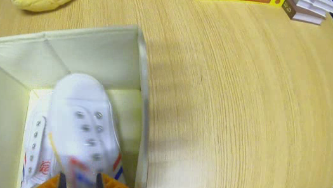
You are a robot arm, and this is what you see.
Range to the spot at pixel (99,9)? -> Depth: 38.5 cm.
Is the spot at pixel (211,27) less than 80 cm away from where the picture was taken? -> Yep.
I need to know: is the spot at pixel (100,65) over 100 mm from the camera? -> Yep.
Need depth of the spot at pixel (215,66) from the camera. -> Depth: 36.4 cm.
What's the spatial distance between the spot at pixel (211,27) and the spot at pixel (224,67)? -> Roughly 9.7 cm in a straight line.
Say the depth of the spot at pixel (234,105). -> Somewhere near 34.4 cm.
